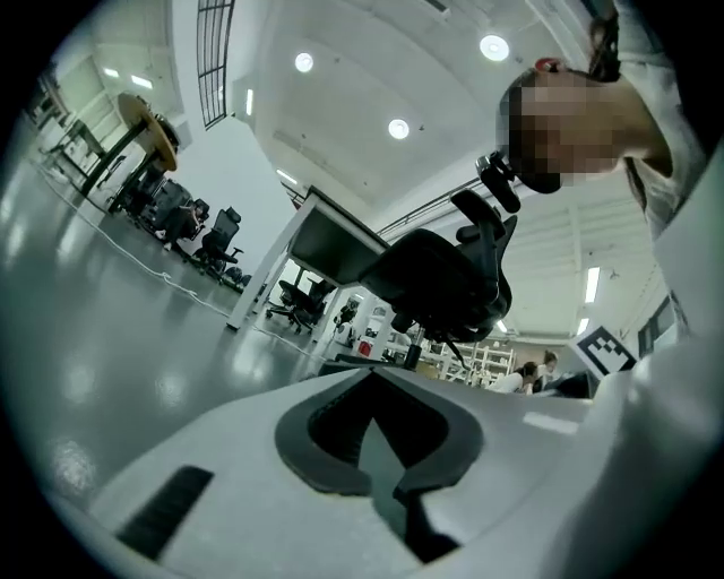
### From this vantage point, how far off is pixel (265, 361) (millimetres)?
It's about 465 millimetres away.

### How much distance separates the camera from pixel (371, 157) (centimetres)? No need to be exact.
That's 534 centimetres.

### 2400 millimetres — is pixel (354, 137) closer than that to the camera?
no

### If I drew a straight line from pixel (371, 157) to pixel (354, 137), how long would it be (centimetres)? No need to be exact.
94 centimetres

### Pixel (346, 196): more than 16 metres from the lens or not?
no

